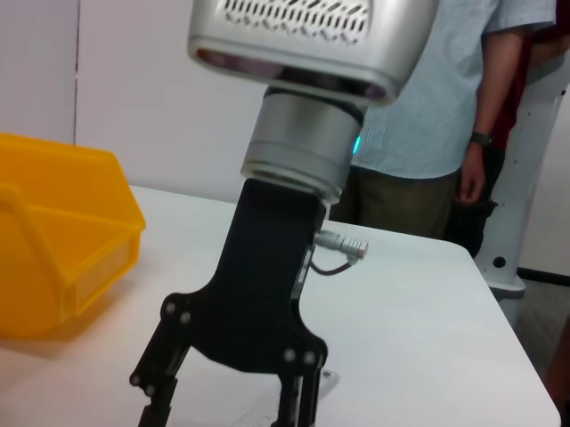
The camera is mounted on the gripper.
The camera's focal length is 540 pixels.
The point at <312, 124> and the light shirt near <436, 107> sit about 92 cm from each other.
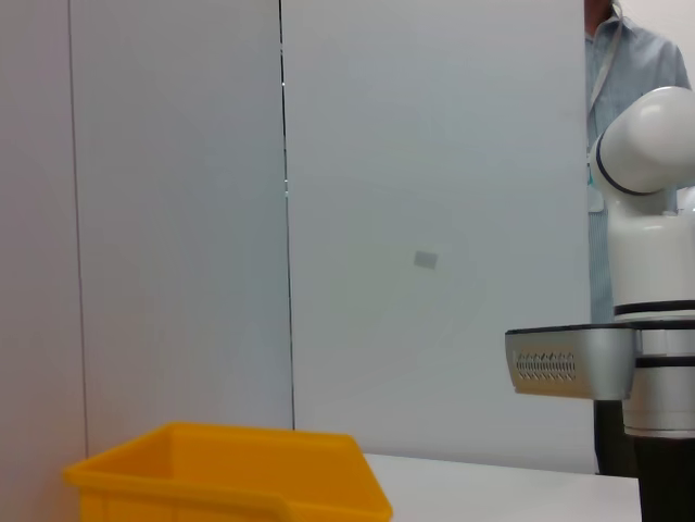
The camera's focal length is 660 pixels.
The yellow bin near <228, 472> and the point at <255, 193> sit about 38 cm from each other.
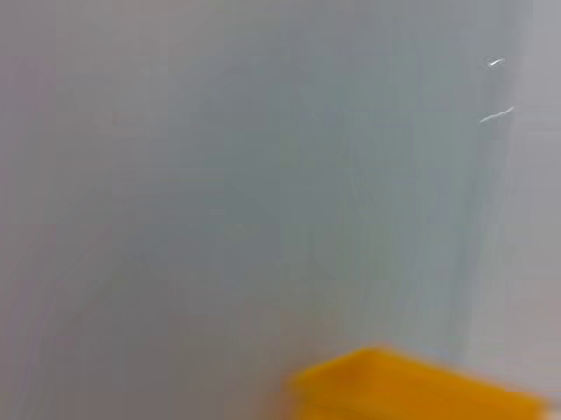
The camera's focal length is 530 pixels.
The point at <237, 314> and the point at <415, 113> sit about 32 cm from each other.
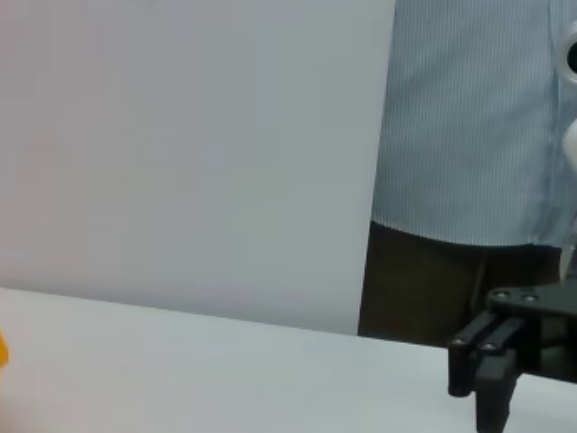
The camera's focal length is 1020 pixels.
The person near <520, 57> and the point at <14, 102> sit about 49 cm from each other.
